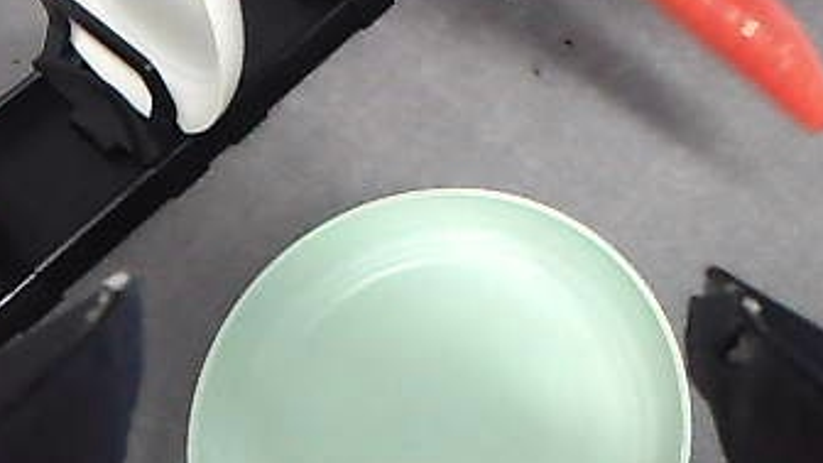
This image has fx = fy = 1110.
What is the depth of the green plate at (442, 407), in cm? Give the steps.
True span: about 19.8 cm
Edges: (189, 431), (689, 431)
Apparent span = 689 - 189 = 500 px
Distance = focal length * true span / apparent span = 1110 * 19.8 / 500 = 44.0 cm
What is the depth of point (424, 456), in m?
0.457
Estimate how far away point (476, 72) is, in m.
0.576
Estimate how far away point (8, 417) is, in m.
0.097
